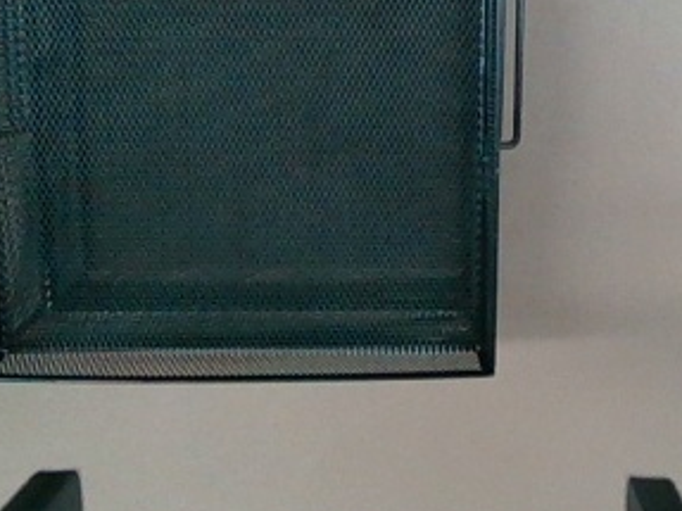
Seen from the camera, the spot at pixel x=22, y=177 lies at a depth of 48.0 centimetres.
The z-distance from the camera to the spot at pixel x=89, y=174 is 50.6 centimetres.
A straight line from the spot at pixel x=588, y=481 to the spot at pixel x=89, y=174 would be 37.4 centimetres long.
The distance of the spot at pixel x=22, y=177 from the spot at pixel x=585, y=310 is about 34.4 centimetres.
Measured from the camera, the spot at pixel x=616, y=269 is 57.9 centimetres away.
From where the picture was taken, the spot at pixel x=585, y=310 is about 58.7 centimetres away.
